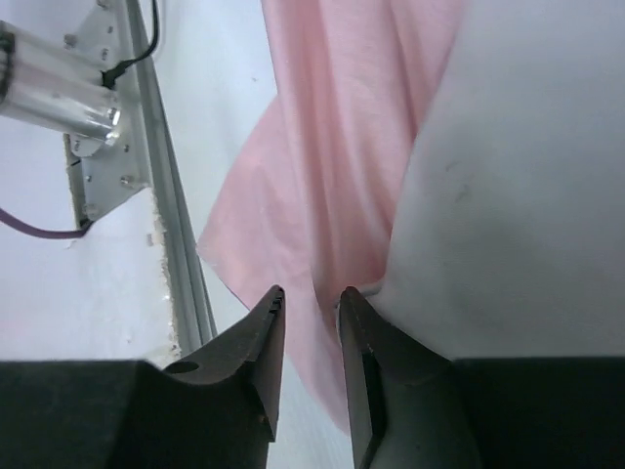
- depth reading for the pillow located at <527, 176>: 13.8 cm
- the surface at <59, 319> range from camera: 37.0 cm
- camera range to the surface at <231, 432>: 5.6 cm
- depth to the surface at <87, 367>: 3.4 cm
